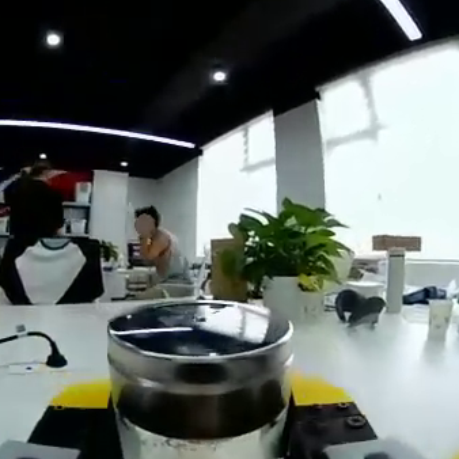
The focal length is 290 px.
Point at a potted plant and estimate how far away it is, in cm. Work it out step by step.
Pixel: (292, 249)
Endpoints: (263, 294), (307, 207)
Span in the image = sqrt((307 - 263)^2 + (294 - 207)^2) = 97 px
Real span: about 29.3 cm
Depth = focal length * real span / span in the image = 290 * 29.3 / 97 = 87.6 cm
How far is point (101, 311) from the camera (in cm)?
88.1
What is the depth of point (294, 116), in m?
2.67
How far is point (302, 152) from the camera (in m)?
2.62
